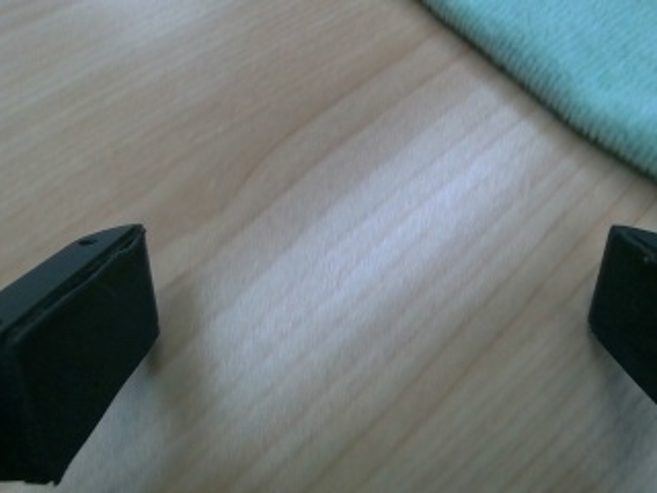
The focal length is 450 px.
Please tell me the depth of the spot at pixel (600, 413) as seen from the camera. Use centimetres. 9.0cm.
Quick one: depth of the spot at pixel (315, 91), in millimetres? 124mm.
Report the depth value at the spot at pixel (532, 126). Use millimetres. 117mm.
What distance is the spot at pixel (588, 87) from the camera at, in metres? 0.114m.
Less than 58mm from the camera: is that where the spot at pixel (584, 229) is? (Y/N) N.
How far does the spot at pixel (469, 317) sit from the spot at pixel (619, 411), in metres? 0.035m.
